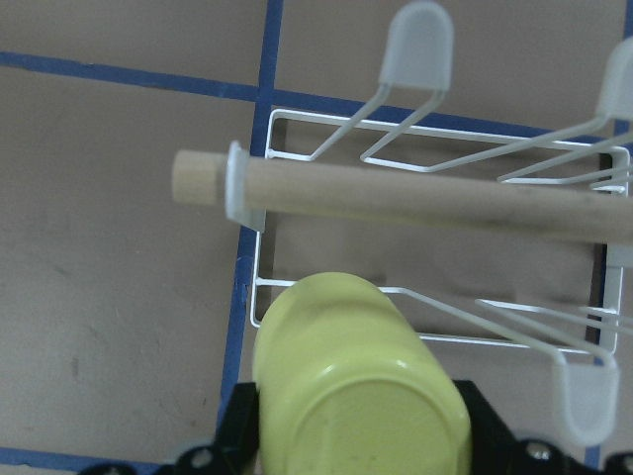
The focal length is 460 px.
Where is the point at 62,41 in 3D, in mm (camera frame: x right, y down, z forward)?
(-158, -121, 282)

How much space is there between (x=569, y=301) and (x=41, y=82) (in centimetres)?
35.9

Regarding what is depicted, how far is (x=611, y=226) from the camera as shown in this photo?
0.388 ft

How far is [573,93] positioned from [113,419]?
1.170ft

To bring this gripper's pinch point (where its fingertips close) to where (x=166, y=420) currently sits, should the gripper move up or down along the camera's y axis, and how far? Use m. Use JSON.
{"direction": "down", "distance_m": 0.054}

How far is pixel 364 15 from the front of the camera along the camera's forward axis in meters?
0.293

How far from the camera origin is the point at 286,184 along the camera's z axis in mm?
113

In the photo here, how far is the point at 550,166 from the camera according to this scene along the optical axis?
298mm

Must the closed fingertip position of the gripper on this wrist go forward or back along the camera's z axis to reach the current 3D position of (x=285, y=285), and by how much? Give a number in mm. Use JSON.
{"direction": "forward", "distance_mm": 119}

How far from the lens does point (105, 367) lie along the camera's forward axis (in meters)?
0.280

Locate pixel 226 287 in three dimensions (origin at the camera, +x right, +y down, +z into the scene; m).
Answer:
(-0.057, 0.031, 0.285)

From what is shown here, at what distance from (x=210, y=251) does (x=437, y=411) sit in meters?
0.193

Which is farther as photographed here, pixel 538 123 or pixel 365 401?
pixel 538 123

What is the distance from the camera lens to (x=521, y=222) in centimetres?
11.7

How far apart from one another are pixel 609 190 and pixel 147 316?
305 millimetres

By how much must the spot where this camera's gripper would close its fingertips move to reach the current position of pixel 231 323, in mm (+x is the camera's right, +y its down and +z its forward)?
(-65, -5, 124)

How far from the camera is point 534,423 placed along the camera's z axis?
0.964ft

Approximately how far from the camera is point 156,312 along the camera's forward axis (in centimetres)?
28.2

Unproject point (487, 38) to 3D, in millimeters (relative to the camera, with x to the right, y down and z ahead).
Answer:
(109, -129, 298)

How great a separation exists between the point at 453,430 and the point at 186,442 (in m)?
0.209

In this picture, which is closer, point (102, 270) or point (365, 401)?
point (365, 401)

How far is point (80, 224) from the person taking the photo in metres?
0.281

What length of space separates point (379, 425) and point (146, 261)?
0.204 metres

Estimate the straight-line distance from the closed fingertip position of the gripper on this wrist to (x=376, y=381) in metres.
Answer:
0.043

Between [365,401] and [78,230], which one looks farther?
[78,230]
